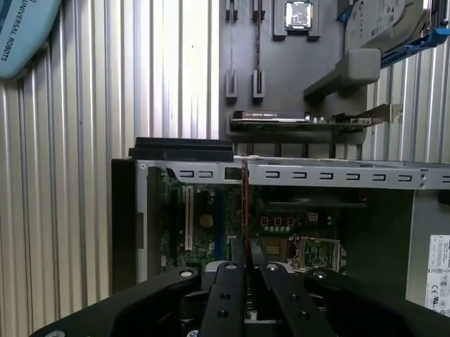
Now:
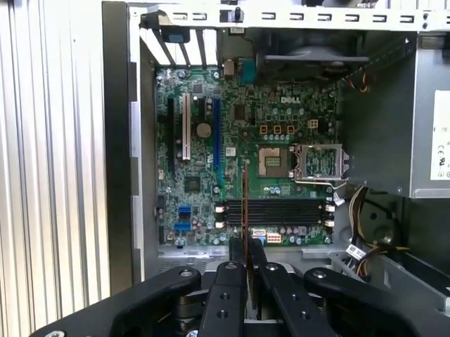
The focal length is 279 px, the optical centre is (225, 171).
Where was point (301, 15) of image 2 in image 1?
[304, 173]
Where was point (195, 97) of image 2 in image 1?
[198, 190]
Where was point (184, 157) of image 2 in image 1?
[186, 248]
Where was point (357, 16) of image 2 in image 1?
[358, 175]
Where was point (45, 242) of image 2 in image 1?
[48, 319]
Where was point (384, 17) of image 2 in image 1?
[384, 176]
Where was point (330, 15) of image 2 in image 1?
[331, 174]
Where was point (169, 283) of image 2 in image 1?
on the gripper
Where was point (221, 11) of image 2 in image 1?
[226, 169]
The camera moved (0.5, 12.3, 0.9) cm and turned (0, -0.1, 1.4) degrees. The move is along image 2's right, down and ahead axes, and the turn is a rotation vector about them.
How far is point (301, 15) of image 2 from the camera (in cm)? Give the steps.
In image 1: (304, 173)
Lens distortion: small
Without the rotation = (304, 173) rotated by (0, 0.1, -1.4) degrees = (305, 171)
Disparity in y = 171 - 15 = 156 px
Pixels from centre = 171 - 171 = 0 px
Depth = (focal length * move down - pixels from centre * move ahead) / disparity = (279 * 12.3 - 0 * 0.9) / 156 = (3431.7 - 0) / 156 = 3431.7 / 156 = 22.0 cm
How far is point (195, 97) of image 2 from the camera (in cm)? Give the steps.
In image 1: (198, 190)
Lens distortion: small
Without the rotation = (198, 190) rotated by (0, 0.1, -1.4) degrees = (199, 191)
Disparity in y = 191 - 97 = 94 px
Pixels from centre = 191 - 171 = 20 px
Depth = (focal length * move down - pixels from centre * move ahead) / disparity = (279 * 12.3 - 20 * 0.9) / 94 = (3431.7 - 18) / 94 = 3413.7 / 94 = 36.3 cm
